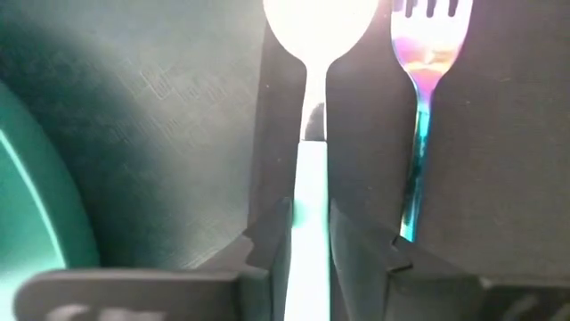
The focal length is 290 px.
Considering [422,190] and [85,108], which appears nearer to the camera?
[422,190]

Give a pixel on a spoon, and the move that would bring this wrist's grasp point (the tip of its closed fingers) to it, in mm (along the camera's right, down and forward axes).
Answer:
(311,134), offset (-1, -28, -4)

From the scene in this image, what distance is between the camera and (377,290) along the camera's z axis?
6.4 centimetres

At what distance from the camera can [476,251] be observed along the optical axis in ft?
0.34

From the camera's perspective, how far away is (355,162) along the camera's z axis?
106 millimetres

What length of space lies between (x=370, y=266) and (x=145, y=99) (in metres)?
0.11

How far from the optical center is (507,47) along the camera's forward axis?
0.291 ft

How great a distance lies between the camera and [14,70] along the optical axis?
0.422 ft

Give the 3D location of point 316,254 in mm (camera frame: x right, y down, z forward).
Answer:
(12, 35, 107)

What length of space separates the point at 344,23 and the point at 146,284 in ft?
0.30

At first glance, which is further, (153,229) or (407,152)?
(153,229)

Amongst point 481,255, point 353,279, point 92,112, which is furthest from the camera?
point 92,112

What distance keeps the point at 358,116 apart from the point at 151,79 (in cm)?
8.4

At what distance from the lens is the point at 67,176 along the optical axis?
0.12 metres

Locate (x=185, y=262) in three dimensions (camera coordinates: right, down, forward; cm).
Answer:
(-4.6, 4.7, 13.3)

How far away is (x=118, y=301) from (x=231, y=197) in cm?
8.6

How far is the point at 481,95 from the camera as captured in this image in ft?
0.30

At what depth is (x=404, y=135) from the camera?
0.10 meters
